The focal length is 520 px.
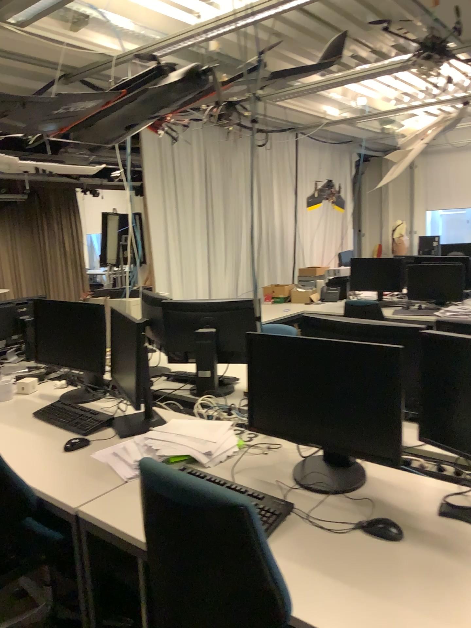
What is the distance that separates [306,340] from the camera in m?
1.73

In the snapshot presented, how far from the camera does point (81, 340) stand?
284 centimetres

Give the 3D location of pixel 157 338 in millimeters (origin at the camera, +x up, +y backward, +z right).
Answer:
(-175, -2902, -431)

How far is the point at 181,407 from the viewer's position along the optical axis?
2557mm

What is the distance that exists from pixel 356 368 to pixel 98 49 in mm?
3144

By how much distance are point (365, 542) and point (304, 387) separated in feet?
1.68

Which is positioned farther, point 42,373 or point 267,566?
point 42,373

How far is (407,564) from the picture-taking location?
4.22 ft

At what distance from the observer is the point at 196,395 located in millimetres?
2703

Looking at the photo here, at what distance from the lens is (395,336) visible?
5.40ft

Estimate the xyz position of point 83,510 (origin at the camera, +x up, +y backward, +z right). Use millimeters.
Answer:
(-639, -1639, -475)

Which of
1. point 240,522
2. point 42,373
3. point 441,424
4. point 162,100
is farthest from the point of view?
point 42,373

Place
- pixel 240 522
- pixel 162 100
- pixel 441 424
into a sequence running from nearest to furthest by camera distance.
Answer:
1. pixel 240 522
2. pixel 441 424
3. pixel 162 100

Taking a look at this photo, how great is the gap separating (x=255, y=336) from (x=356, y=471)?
567 mm

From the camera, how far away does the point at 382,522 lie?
1.46 meters

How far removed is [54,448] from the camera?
2092mm

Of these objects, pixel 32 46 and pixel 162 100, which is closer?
pixel 162 100

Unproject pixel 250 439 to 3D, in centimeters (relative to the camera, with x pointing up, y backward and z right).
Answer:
(-53, -210, 6)

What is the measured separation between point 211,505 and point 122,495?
740mm

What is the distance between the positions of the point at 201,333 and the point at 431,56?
5.74 ft

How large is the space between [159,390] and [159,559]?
5.30 ft

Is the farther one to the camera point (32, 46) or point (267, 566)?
point (32, 46)

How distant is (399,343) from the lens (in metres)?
1.56
